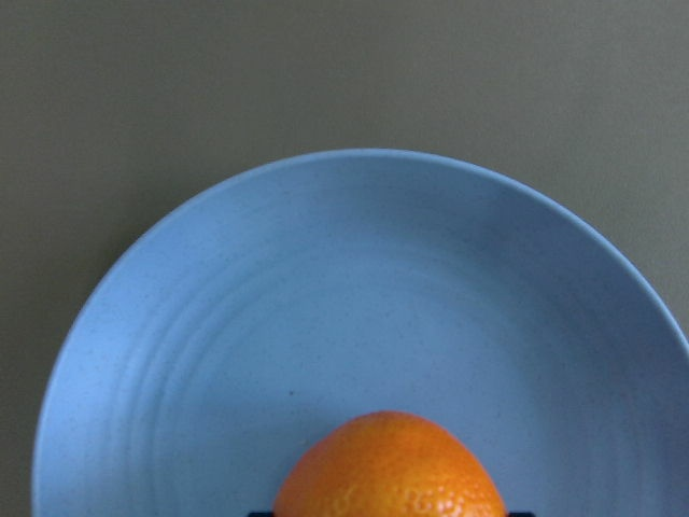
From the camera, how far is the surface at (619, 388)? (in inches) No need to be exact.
7 in.
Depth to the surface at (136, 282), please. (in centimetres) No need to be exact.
17 cm.
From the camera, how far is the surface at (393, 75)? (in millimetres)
195 mm.
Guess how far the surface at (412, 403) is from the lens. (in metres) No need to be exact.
0.18 m.
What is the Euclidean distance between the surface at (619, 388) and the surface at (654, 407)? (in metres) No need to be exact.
0.01 m.
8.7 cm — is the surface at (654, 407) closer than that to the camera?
No.
